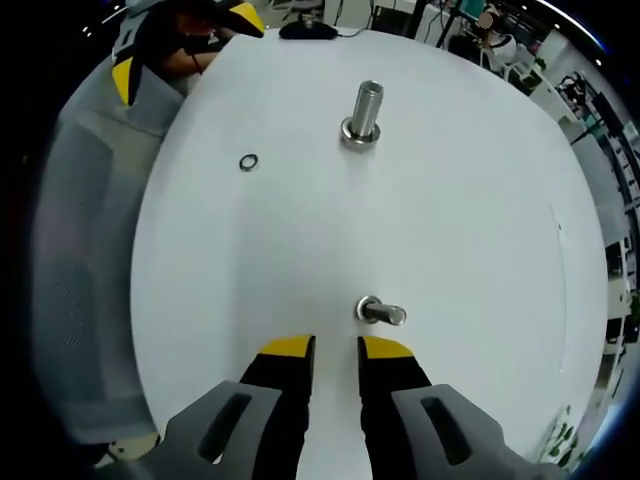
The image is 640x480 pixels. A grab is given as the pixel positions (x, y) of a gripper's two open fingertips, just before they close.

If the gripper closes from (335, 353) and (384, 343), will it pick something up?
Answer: No

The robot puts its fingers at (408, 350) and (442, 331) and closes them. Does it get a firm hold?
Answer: No

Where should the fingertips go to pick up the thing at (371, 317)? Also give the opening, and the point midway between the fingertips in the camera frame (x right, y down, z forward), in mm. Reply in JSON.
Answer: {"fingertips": [[346, 304], [411, 316]], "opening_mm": 43, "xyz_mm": [32, 39, 119]}

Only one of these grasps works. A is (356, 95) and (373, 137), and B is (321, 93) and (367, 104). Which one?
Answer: A

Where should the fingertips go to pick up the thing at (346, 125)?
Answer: [[340, 108], [388, 121]]

